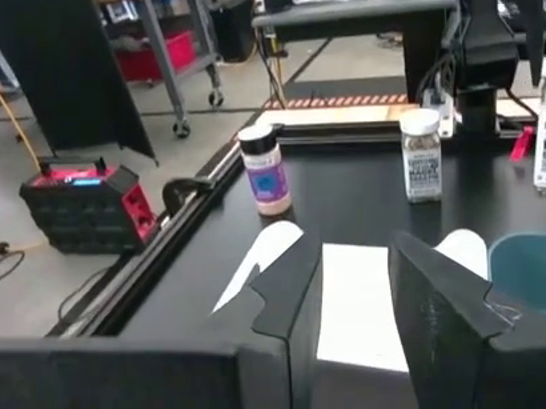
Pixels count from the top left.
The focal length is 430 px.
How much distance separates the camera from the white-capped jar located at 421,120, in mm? I'd say 496 mm.
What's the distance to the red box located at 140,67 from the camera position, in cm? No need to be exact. Estimated at 305 cm.
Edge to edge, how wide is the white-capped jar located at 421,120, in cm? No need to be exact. My estimate is 4 cm.
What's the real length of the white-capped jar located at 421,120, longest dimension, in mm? It's 111 mm long.
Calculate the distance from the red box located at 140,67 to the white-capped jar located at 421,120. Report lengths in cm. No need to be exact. 298 cm or so.
